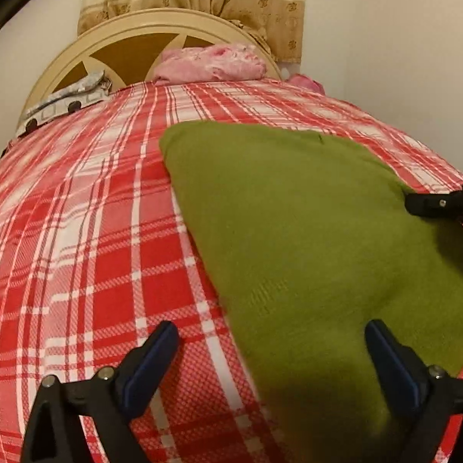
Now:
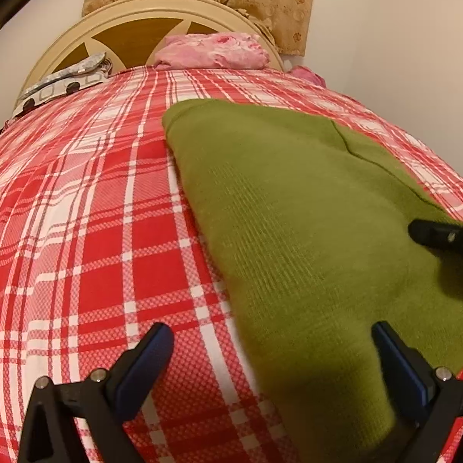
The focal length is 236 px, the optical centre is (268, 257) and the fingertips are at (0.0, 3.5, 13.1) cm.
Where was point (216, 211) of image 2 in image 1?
[217, 232]
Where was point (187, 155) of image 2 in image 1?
[188, 178]
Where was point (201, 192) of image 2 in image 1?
[200, 213]
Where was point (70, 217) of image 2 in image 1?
[80, 239]
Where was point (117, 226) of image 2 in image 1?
[125, 247]
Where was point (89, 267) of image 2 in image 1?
[100, 287]
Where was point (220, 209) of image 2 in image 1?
[221, 230]
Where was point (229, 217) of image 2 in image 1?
[229, 238]
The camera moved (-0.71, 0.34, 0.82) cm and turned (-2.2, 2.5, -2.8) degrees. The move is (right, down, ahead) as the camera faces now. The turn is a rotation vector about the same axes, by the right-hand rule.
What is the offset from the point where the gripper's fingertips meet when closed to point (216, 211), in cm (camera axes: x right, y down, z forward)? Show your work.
In image 1: (217, 232)
Lens distortion: small
Without the rotation = (217, 232) rotated by (2.2, -2.5, 2.8) degrees = (207, 220)
Parallax in x = 207 − 216 = -9 px, too small to triangulate
Depth ≈ 12.0 cm
Right of the camera ≈ -2.8 cm
Down from the camera ≈ -2.4 cm
From the fingertips = (right, down, depth) − fingertips = (-2.8, -2.4, 12.0) − (0.0, 3.5, 13.1) = (-2.8, -5.9, -1.1) cm
Between the fingers? no
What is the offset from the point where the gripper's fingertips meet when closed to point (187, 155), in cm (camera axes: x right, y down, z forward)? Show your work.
In image 1: (188, 178)
Lens distortion: too large to triangulate
Depth ≈ 15.0 cm
Right of the camera ≈ -5.8 cm
Down from the camera ≈ -7.3 cm
From the fingertips = (right, down, depth) − fingertips = (-5.8, -7.3, 15.0) − (0.0, 3.5, 13.1) = (-5.8, -10.8, 1.9) cm
Between the fingers? no
